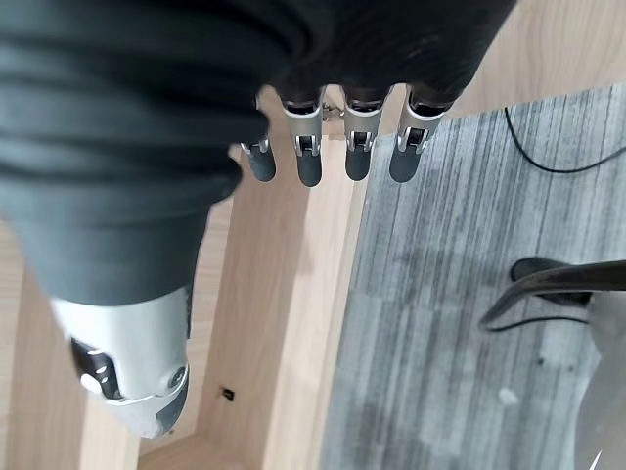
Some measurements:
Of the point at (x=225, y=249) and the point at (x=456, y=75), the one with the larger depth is the point at (x=225, y=249).
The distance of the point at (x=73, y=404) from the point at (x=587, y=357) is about seventy-eight centimetres.
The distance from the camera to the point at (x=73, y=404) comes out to forty-three centimetres.
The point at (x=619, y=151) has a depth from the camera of forty-eight centimetres.
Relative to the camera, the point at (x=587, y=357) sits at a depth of forty-eight centimetres.
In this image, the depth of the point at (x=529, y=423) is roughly fifty-two centimetres.
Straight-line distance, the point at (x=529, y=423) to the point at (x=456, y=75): sixty-five centimetres.
